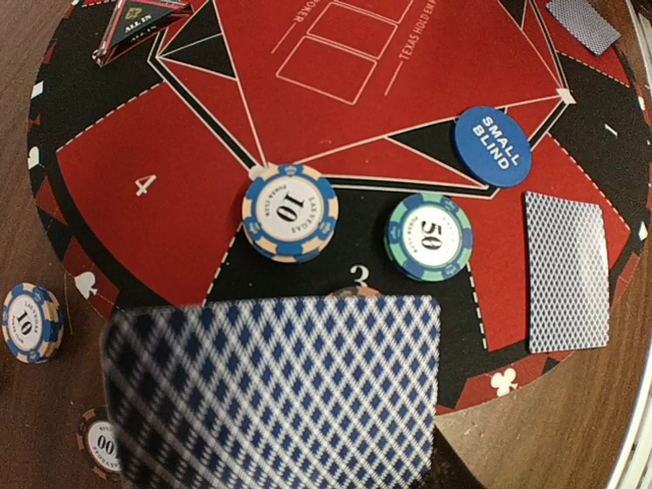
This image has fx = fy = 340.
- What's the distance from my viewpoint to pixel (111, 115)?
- 15.5 cm
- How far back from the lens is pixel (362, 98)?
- 16.6 cm
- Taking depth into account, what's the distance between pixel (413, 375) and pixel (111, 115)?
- 19.8 cm
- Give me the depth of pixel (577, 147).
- 17.4 cm
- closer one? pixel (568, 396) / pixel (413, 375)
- pixel (413, 375)
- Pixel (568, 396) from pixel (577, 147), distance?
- 15.2 cm
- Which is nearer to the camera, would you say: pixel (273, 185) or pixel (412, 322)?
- pixel (412, 322)
